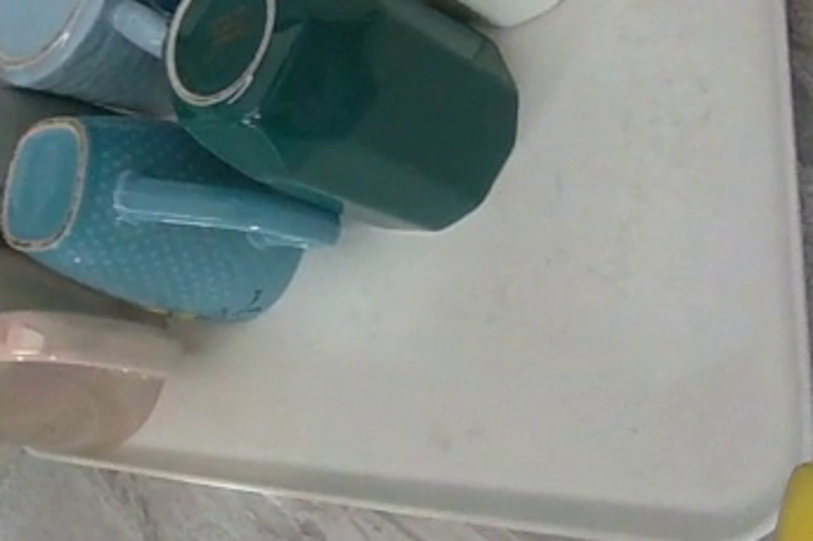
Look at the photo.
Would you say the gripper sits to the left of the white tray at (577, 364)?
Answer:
Yes.
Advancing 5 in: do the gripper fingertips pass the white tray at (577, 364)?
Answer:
No.
